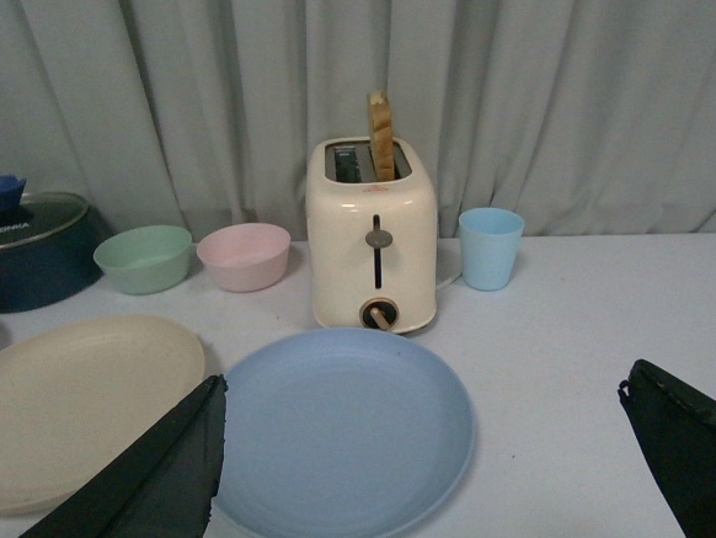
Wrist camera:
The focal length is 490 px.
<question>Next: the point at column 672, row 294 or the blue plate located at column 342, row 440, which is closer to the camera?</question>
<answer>blue plate located at column 342, row 440</answer>
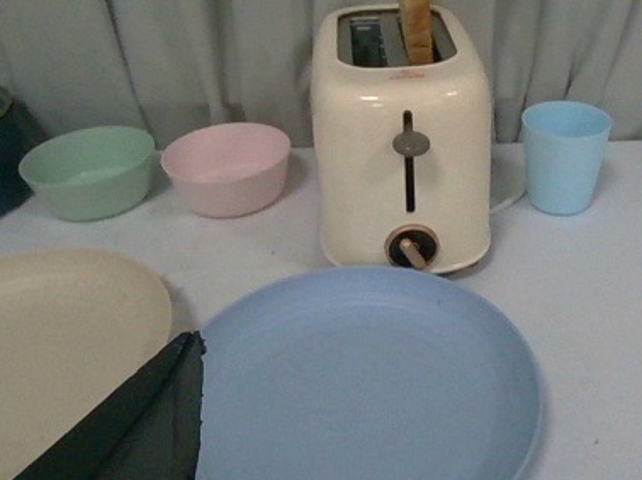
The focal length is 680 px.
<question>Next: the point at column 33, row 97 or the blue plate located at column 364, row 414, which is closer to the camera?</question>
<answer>blue plate located at column 364, row 414</answer>
